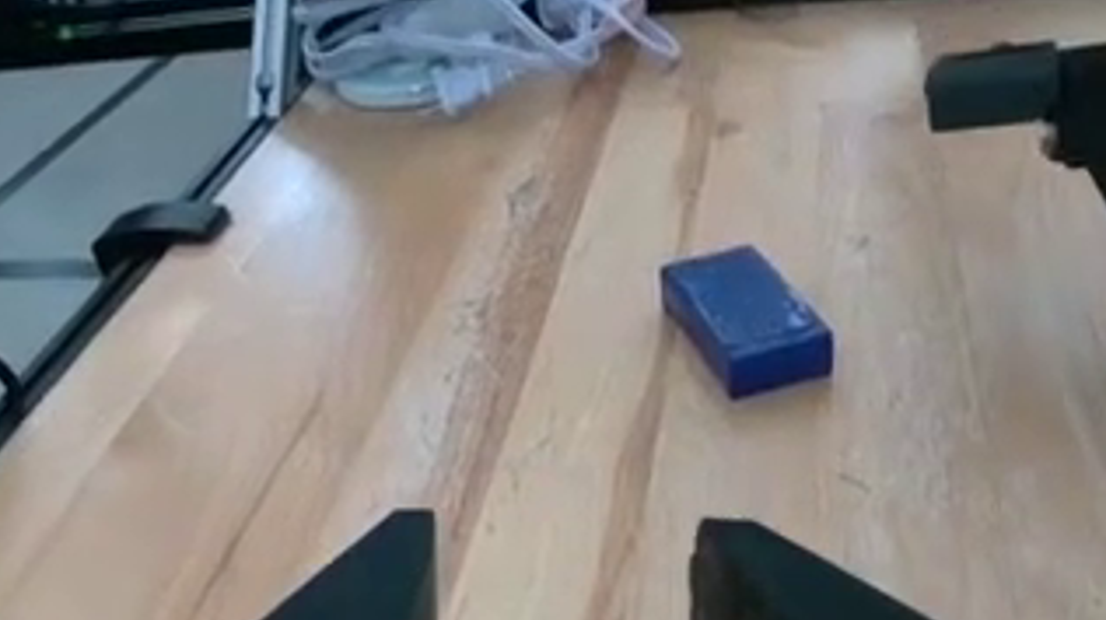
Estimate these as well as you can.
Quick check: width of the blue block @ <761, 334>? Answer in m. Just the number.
0.036
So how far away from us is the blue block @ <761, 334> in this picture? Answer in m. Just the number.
0.352
